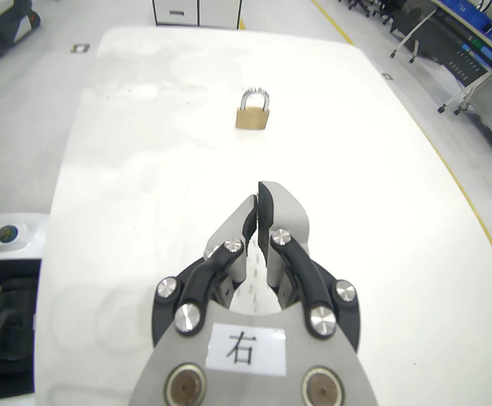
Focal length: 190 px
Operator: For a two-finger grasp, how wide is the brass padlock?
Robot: approx. 1.6 inches
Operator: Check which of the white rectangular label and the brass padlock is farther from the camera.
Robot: the brass padlock
